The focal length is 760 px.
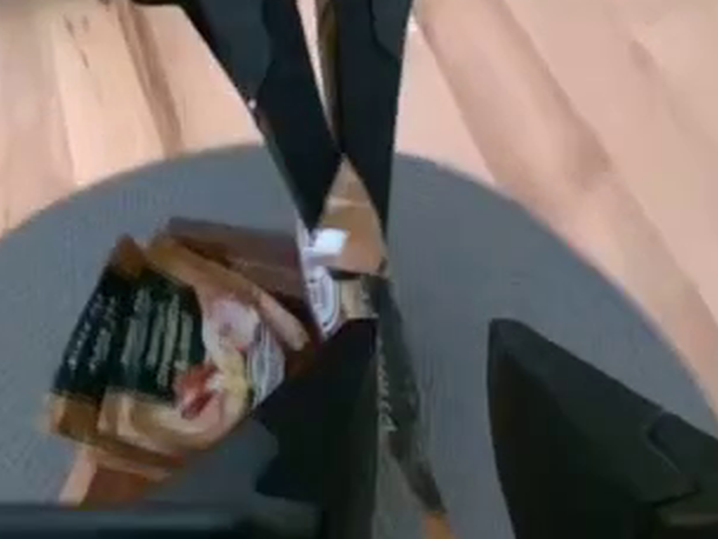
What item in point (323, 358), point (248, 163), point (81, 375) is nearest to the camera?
point (323, 358)

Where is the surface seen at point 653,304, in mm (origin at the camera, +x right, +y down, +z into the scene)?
(116, 14, 300)

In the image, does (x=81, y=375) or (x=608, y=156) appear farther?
(x=608, y=156)

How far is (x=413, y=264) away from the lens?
31.9 centimetres

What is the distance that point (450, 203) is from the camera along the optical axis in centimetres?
33.0

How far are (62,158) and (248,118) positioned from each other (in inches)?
3.66

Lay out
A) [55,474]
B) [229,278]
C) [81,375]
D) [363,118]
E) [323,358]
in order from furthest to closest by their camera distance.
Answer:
[55,474]
[229,278]
[81,375]
[363,118]
[323,358]

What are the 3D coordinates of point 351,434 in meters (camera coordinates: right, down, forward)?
(-0.001, 0.016, 0.076)

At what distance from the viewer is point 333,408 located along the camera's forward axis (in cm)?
7.8

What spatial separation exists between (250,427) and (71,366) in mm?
174

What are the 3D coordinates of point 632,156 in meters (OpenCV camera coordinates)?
(0.120, -0.050, 0.331)

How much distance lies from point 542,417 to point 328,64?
3.32 inches

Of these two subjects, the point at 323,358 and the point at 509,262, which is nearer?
the point at 323,358

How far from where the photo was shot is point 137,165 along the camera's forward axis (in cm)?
36.0

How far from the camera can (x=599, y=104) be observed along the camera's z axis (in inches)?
13.63

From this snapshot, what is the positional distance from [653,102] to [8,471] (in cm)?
31.5

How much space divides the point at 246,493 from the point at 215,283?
21.2cm

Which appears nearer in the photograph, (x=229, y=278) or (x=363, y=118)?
(x=363, y=118)

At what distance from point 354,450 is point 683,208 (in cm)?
27.9

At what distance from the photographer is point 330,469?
0.066 m

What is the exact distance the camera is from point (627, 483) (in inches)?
2.54

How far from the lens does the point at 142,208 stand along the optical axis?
0.348m

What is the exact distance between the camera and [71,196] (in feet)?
1.168
